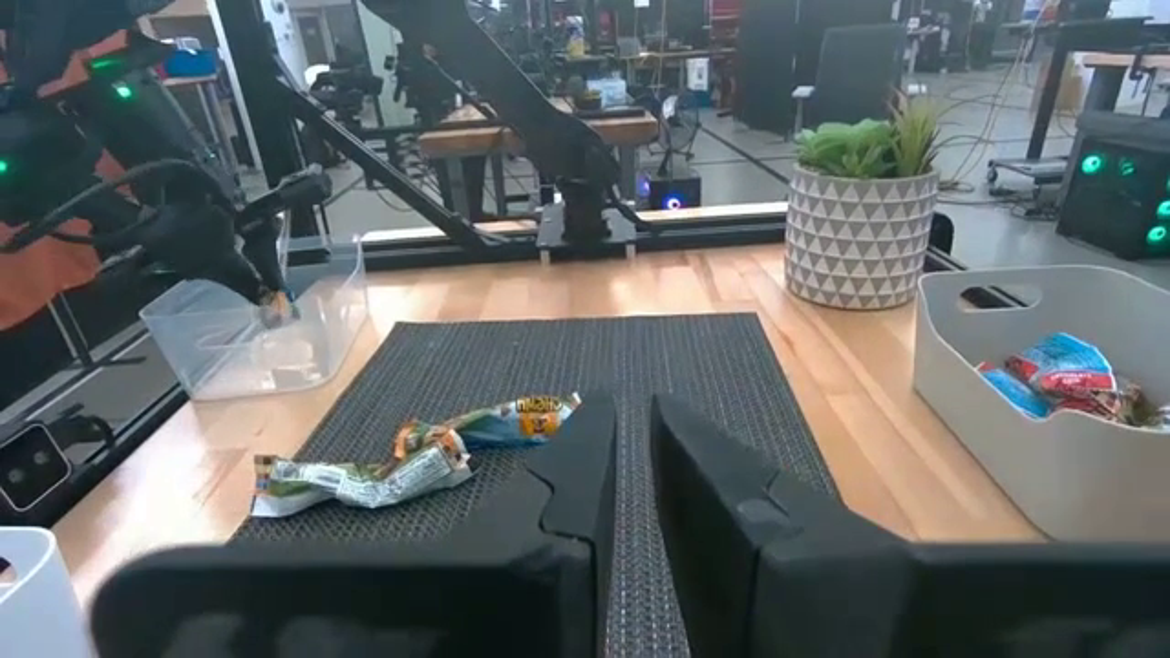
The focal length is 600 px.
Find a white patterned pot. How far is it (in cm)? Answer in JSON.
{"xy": [860, 220], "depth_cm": 52.4}
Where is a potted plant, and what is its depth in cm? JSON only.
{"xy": [867, 176], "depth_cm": 52.9}
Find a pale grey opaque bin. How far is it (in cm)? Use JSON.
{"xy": [1079, 466], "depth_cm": 28.1}
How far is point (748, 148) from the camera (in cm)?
417.1
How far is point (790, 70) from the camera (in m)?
4.102
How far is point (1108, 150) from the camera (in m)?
2.872
